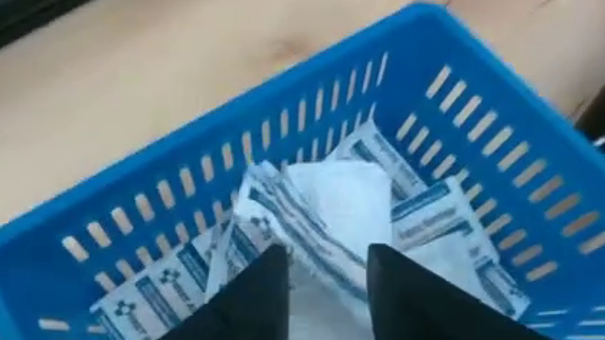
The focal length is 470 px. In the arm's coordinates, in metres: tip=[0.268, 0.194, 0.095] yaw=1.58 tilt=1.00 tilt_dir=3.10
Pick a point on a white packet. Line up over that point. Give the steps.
White packet: pixel (327, 235)
Where the gripper would land: (315, 322)
Offset right in the picture ~ 0.003 m
Offset up in the picture ~ 0.021 m
Picture right, in the arm's axes = (cos(yaw), sin(yaw)) = (cos(1.58), sin(1.58)) = (-0.009, 1.000)
Picture up, in the arm's axes = (-sin(yaw), cos(yaw)) = (-1.000, -0.009)
Move = offset right * picture right + offset up * picture up = 0.003 * (-0.009, 1.000) + 0.021 * (-1.000, -0.009) = (-0.021, 0.003) m
Goal = tip + move = (0.268, 0.194) + (-0.021, 0.003) = (0.247, 0.197) m
Distance to move = sqrt((-0.021)**2 + 0.003**2) = 0.021 m
Lined up before the move (within 0.02 m)? 0.021 >= 0.02, so no
